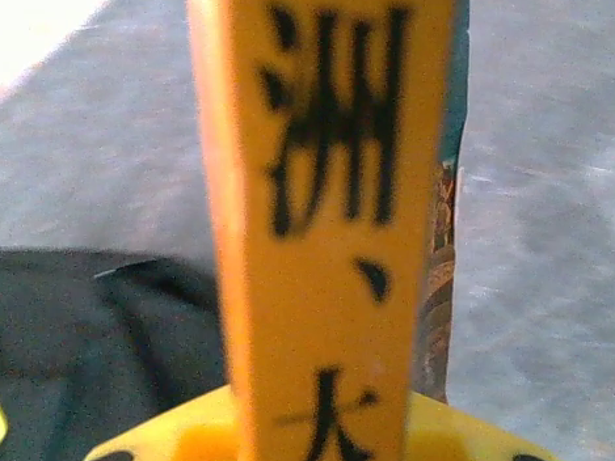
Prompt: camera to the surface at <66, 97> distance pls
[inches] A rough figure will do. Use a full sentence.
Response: The range from the camera to the surface at <66, 97> is 24 in.

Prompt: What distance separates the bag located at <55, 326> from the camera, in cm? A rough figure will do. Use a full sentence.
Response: The distance from the camera to the bag located at <55, 326> is 40 cm.

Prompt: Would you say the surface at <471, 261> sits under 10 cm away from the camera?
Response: No.

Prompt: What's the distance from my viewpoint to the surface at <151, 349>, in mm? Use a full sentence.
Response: The surface at <151, 349> appears at a camera distance of 361 mm.

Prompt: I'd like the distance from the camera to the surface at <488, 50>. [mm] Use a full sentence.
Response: The estimated depth of the surface at <488, 50> from the camera is 328 mm.

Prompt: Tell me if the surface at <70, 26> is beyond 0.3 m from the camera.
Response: Yes.

